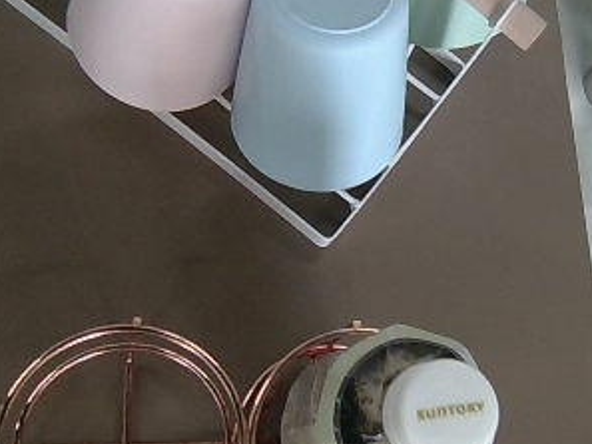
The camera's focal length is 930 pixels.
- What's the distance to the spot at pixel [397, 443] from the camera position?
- 12.8 in
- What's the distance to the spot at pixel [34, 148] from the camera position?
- 18.6 in
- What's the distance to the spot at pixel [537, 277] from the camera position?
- 19.7 in
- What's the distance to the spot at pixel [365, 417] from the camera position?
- 13.4 in
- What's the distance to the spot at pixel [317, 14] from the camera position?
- 13.3 in
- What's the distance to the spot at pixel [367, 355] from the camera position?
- 14.0 in
